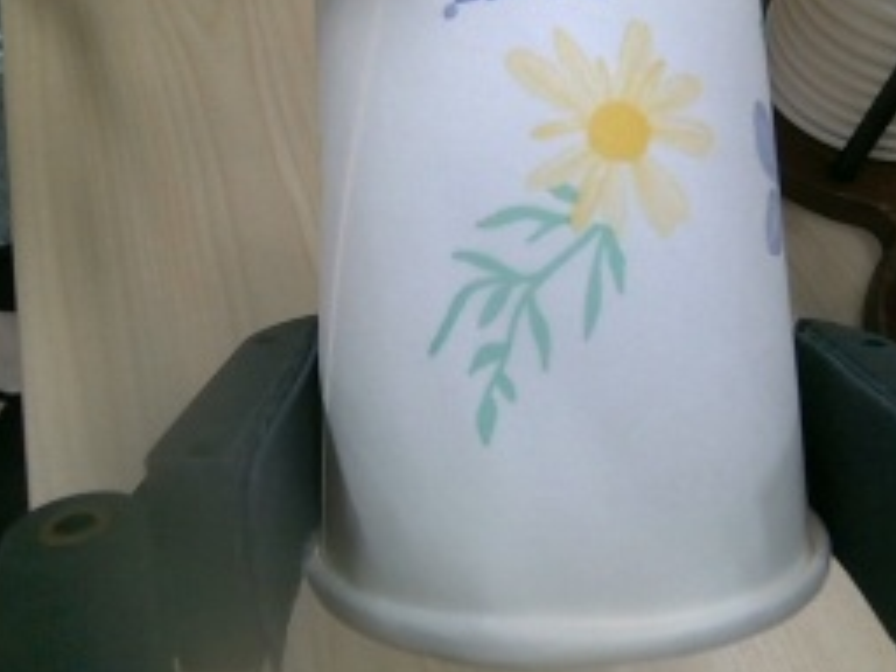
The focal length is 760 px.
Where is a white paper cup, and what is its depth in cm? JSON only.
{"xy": [568, 523], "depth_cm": 5.9}
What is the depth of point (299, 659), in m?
0.169
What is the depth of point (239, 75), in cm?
25.1
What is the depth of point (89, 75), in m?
0.252
